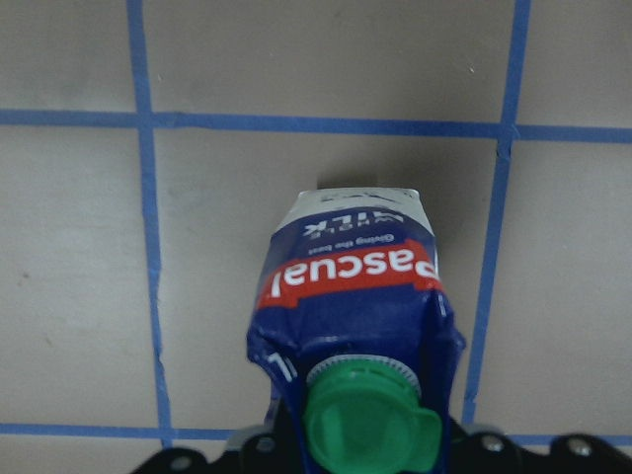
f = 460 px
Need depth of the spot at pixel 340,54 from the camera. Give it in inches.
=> About 11.4in.
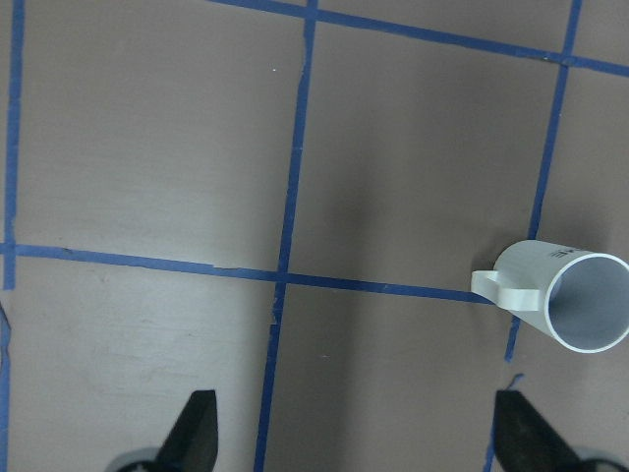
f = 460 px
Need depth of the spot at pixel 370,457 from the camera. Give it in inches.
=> About 18.4in.
